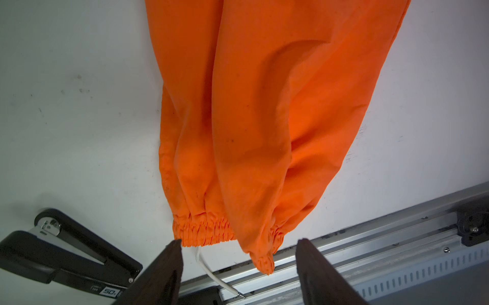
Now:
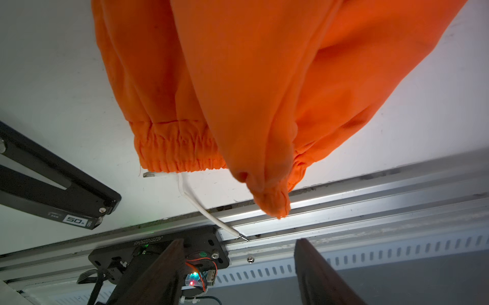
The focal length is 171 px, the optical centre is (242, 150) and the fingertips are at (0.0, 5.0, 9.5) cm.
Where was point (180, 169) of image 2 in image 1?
[205, 243]
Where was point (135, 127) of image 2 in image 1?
[180, 219]
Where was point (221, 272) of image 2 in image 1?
out of view
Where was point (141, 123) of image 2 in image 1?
[185, 216]
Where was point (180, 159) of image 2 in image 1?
[206, 237]
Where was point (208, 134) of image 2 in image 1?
[225, 221]
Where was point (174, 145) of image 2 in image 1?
[202, 228]
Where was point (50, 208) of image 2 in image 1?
[93, 282]
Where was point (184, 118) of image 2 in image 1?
[210, 211]
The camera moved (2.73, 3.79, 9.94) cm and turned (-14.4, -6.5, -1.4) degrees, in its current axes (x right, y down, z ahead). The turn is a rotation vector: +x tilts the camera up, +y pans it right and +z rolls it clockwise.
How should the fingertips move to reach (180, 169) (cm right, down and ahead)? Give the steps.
Match in image 1: (205, 243)
Lens distortion: small
With the camera's turn undone = (205, 243) rotated by (14.4, 6.5, 1.4) degrees = (226, 191)
Parallax in x = 226 - 180 = 46 px
Pixels from centre = 226 - 242 = -16 px
Depth = (focal length · move right - pixels from centre · move ahead) / parallax = (171 · 2.73 - (-16) · 9.94) / 46 = (466.83 - (-159.04)) / 46 = 625.87 / 46 = 13.6 cm
Right of the camera = (x - centre x) · depth / focal length = (180 - 242) · 13.6 / 171 = -4.9 cm
Down from the camera = (y - centre y) · depth / focal length = (169 - 150) · 13.6 / 171 = 1.5 cm
From the fingertips = (right, down, depth) - fingertips = (-4.9, 1.5, 13.6) - (0.0, 5.0, 9.5) = (-4.9, -3.5, 4.1) cm
Between the fingers? no
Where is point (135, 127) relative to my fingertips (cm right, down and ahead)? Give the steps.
Match in image 1: (180, 219)
Lens distortion: small
With the camera's turn undone = (180, 219) rotated by (14.4, 6.5, 1.4) degrees = (203, 170)
Parallax in x = 203 - 135 = 68 px
Pixels from centre = 203 - 242 = -39 px
Depth = (focal length · move right - pixels from centre · move ahead) / parallax = (171 · 2.73 - (-39) · 9.94) / 68 = (466.83 - (-387.66)) / 68 = 854.49 / 68 = 12.6 cm
Right of the camera = (x - centre x) · depth / focal length = (135 - 242) · 12.6 / 171 = -7.9 cm
Down from the camera = (y - centre y) · depth / focal length = (127 - 150) · 12.6 / 171 = -1.7 cm
From the fingertips = (right, down, depth) - fingertips = (-7.9, -1.7, 12.6) - (0.0, 5.0, 9.5) = (-7.9, -6.7, 3.1) cm
Between the fingers? no
